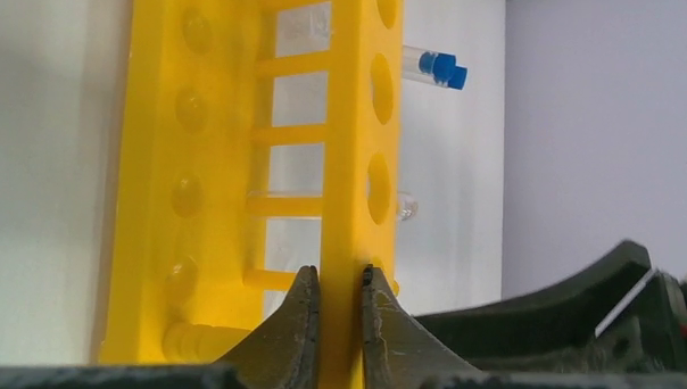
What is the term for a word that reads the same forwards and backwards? A palindrome
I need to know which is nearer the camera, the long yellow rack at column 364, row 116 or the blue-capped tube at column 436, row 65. Going with the long yellow rack.
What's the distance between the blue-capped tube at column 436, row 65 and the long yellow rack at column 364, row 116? I get 13.2cm.
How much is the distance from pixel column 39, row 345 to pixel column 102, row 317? Straight line: 2.2cm.
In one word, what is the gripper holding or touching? Rack
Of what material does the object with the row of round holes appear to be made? Smooth, rigid plastic
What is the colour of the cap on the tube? The cap on the tube is blue.
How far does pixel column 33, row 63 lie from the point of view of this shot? Somewhere near 15.1cm.
